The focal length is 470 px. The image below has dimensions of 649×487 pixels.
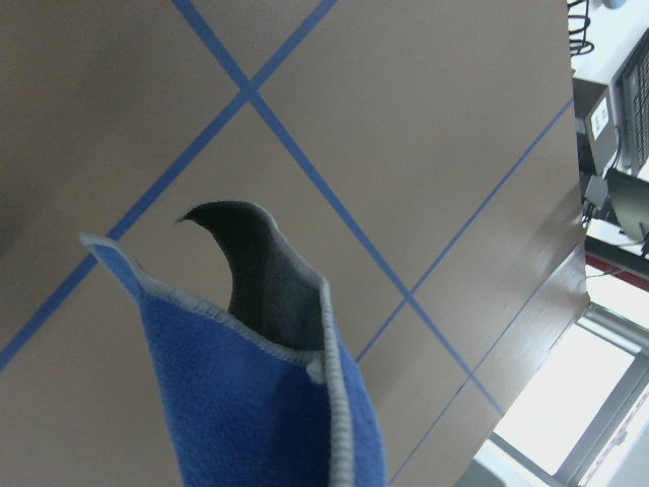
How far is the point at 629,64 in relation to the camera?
3.285 ft

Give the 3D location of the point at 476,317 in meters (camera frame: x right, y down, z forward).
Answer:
(0.270, 0.127, 0.844)

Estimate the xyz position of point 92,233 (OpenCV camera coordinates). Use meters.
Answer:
(-0.165, -0.009, 0.335)

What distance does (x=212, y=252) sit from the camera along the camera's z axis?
16.13 inches

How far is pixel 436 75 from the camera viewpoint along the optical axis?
1.619 ft

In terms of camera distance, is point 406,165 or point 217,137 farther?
point 406,165

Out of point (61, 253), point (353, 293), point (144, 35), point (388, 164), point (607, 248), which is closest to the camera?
point (144, 35)

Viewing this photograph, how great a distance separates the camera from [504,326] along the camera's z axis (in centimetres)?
96.3

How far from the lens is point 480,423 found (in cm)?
115.7

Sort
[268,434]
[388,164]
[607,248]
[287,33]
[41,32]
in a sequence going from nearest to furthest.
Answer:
[268,434] < [41,32] < [287,33] < [388,164] < [607,248]

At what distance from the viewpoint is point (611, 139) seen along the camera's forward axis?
38.80 inches

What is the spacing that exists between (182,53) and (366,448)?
0.937ft

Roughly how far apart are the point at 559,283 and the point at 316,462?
1.07m

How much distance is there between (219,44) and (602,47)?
2.815 feet

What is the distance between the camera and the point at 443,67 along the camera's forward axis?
495 mm

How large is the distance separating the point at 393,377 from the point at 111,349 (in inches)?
18.60

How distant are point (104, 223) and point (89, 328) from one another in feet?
0.29

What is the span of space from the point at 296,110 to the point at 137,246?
0.560 feet

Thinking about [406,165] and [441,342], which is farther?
[441,342]

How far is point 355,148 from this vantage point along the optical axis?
466 millimetres

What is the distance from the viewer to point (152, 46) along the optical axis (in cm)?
30.6

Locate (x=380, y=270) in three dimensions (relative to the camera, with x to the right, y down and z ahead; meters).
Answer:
(0.069, 0.030, 0.587)
